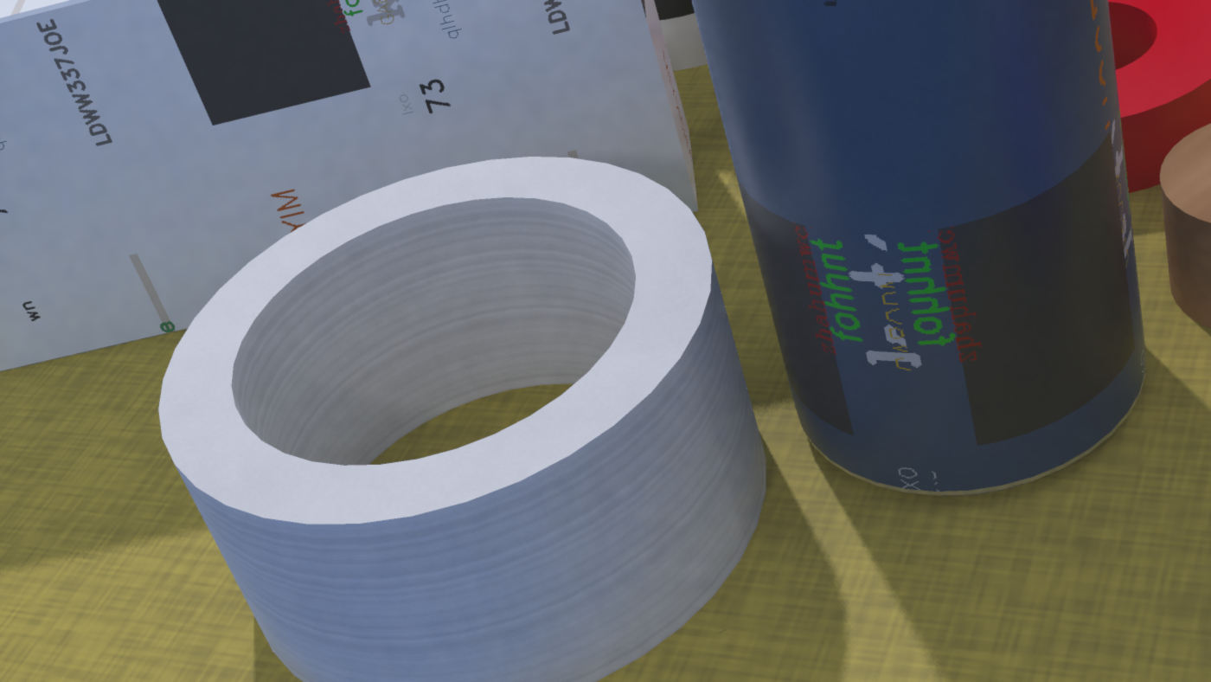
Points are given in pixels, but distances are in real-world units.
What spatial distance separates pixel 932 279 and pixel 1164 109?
0.11 m

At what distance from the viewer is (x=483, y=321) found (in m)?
0.39

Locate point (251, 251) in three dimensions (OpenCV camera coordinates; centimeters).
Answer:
(-8.2, -2.1, 43.8)

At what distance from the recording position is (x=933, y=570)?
330mm

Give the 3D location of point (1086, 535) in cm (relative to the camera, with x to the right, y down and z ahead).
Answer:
(8.3, 3.3, 32.8)

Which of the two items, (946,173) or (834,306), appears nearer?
(946,173)

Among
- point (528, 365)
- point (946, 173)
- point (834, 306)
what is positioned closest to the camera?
point (946, 173)

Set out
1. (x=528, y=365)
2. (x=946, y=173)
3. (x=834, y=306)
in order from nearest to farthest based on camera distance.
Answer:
(x=946, y=173), (x=834, y=306), (x=528, y=365)

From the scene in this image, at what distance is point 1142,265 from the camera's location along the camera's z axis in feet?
1.25

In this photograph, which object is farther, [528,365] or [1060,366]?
[528,365]

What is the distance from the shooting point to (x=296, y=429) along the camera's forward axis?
371 millimetres

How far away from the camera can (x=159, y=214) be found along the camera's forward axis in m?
0.43

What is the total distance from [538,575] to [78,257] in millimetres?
176

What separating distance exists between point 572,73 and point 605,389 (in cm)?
11.8

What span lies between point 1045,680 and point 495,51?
182 millimetres

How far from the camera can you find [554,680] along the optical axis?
0.33 metres

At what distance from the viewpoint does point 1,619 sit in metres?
0.39

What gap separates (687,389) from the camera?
1.048 feet

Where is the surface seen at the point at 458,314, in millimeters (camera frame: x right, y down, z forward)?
(-30, -5, 389)

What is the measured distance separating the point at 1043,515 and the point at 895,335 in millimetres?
46

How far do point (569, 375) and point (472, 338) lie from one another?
22 millimetres

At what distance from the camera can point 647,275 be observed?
0.34 m

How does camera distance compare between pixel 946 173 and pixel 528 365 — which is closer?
pixel 946 173
